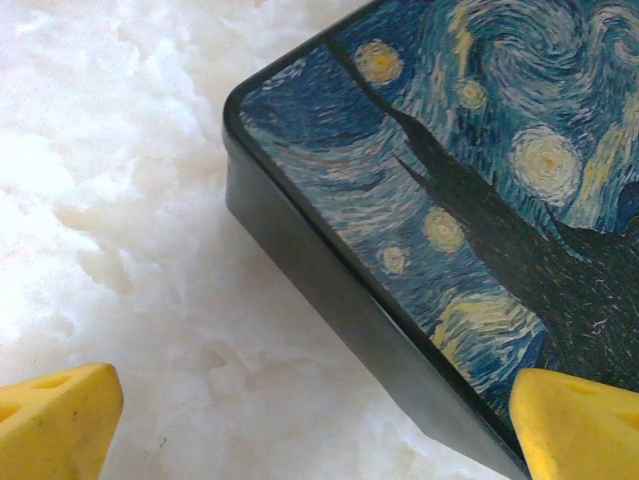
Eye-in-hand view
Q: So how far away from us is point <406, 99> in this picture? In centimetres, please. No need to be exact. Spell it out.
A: Fourteen centimetres
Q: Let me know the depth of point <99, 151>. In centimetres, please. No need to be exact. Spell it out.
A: Nineteen centimetres
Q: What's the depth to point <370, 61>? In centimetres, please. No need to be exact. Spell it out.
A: Fourteen centimetres
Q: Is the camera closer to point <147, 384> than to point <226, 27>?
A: Yes
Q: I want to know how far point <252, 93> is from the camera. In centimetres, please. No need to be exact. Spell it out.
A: Twelve centimetres
